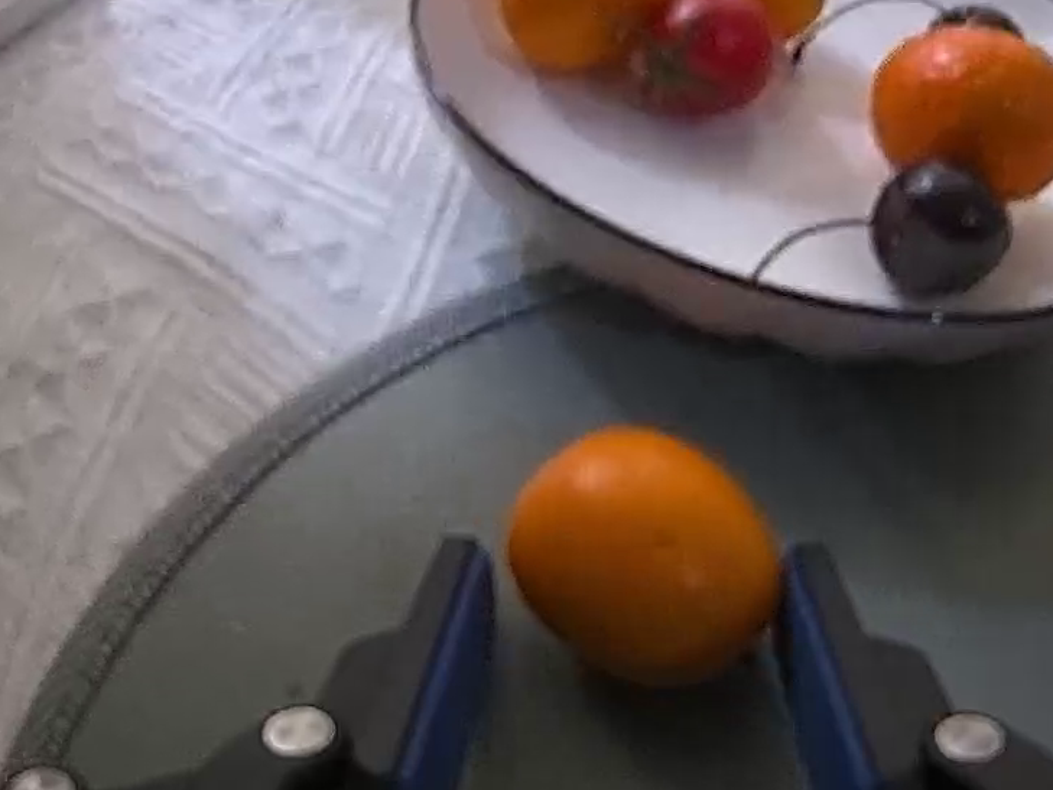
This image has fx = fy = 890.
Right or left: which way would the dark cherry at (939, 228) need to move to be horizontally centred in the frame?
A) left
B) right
A

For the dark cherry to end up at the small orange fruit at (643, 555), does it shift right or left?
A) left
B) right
A

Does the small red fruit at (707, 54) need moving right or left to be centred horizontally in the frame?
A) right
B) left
B

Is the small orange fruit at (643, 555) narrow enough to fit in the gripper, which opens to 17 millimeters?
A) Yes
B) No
B

